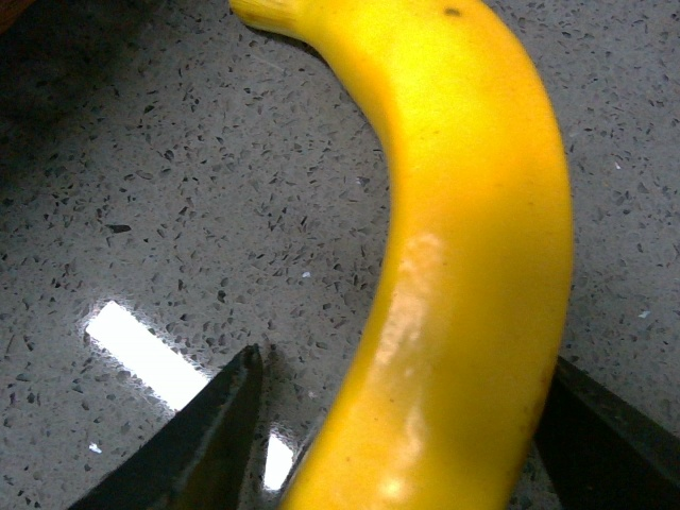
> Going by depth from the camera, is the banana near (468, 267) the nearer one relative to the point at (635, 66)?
Yes
